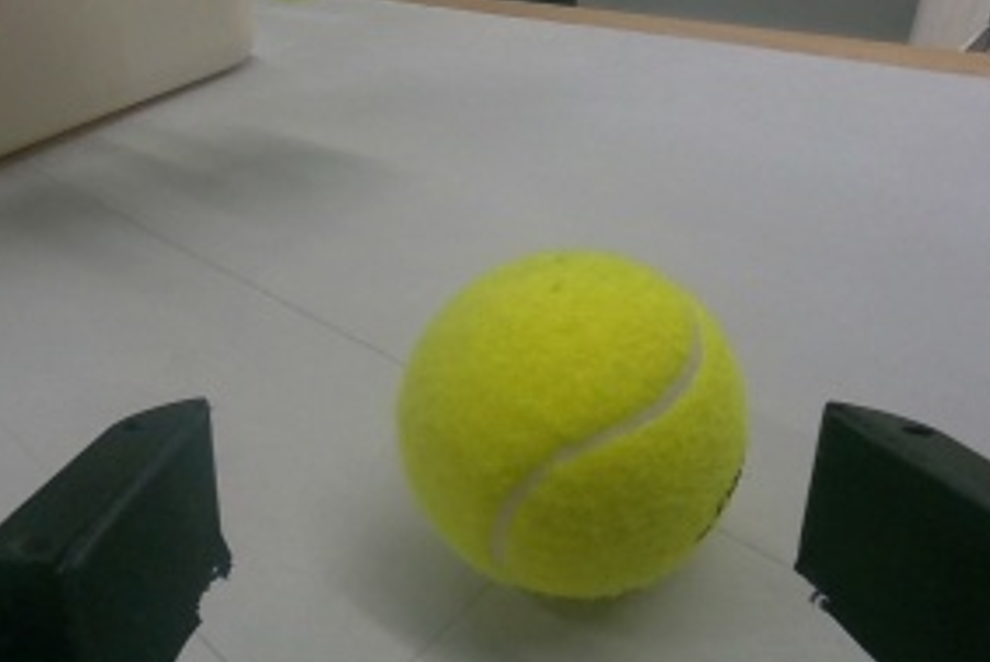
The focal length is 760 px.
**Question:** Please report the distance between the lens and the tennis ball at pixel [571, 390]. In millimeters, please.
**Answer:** 121 millimeters

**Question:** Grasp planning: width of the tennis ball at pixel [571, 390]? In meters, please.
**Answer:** 0.061 meters

